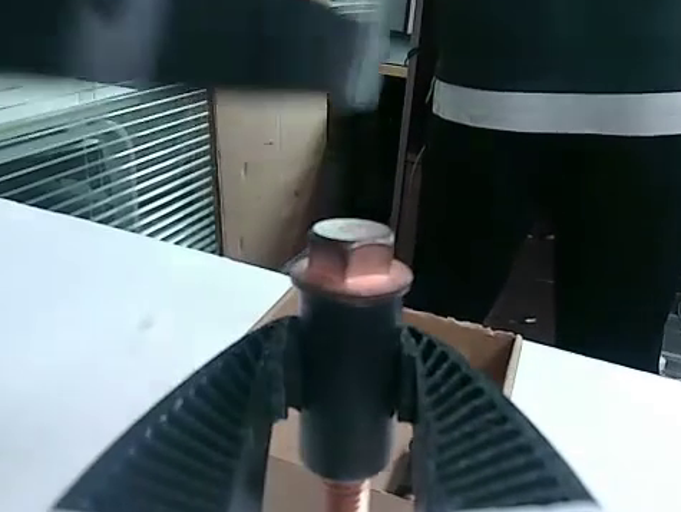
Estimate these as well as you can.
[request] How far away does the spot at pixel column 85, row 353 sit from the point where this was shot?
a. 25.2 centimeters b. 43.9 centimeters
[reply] b
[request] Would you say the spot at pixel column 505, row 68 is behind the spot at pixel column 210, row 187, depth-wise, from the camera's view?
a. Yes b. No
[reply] b
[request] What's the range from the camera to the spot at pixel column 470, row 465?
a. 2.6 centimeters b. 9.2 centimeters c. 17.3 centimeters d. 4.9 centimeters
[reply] b
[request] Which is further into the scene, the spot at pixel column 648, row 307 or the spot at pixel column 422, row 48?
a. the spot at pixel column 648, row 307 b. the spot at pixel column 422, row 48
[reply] b
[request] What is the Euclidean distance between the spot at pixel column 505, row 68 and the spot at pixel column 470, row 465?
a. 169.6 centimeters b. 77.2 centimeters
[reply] b
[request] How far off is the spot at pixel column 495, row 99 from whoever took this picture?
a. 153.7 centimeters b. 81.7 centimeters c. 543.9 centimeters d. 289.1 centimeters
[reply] b
